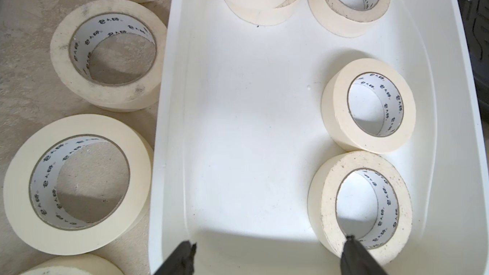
The distance from the camera to the smooth white plastic tub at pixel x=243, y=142 comes out to twenty-nine centimetres.
The forward distance from the fingertips along the tool axis to the art tape roll at pixel x=47, y=228 is eight centimetres.
The smooth white plastic tub lies to the gripper's left.
